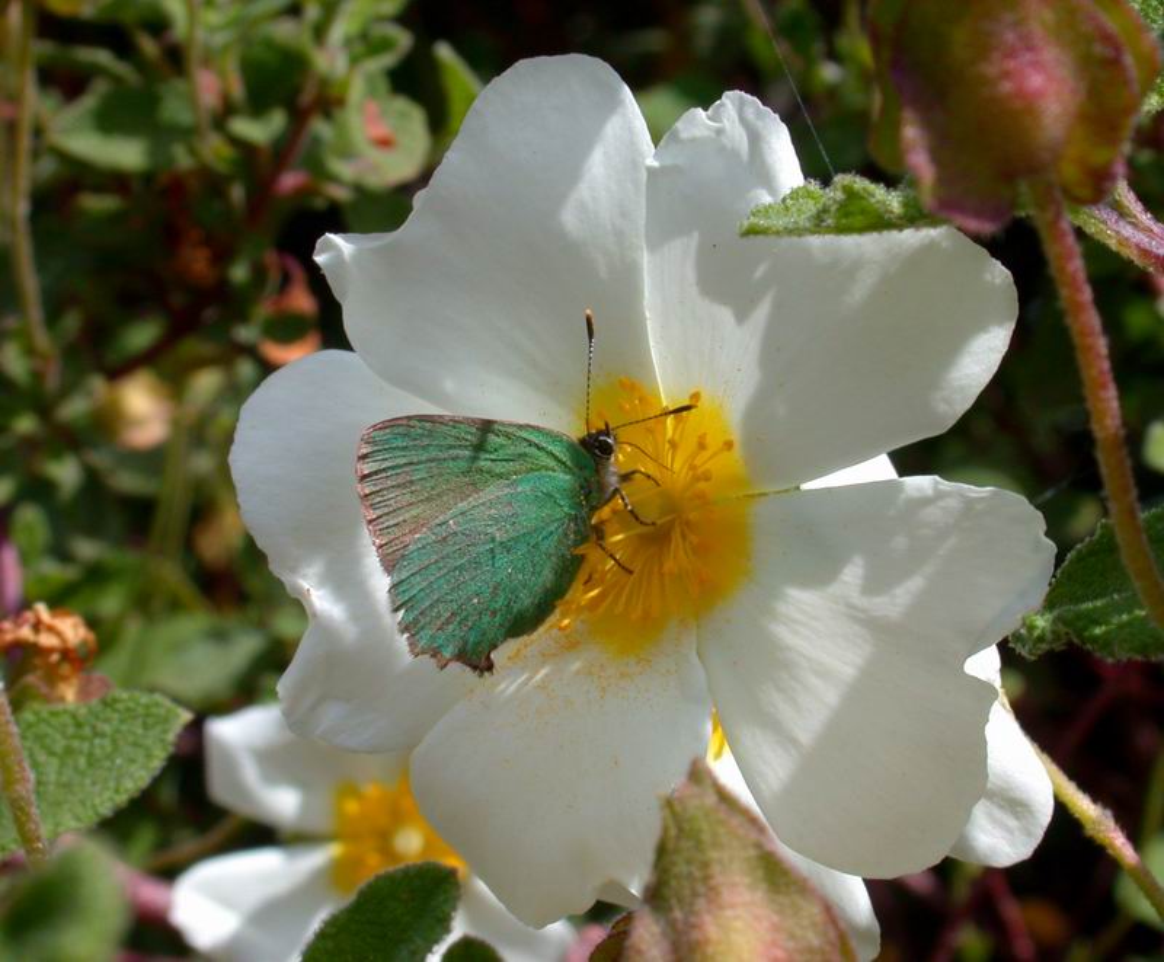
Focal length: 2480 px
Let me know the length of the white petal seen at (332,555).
Probably 0.8 inches.
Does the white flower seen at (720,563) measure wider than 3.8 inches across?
no
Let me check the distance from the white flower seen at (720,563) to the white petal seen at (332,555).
Close to 0.8 inches.
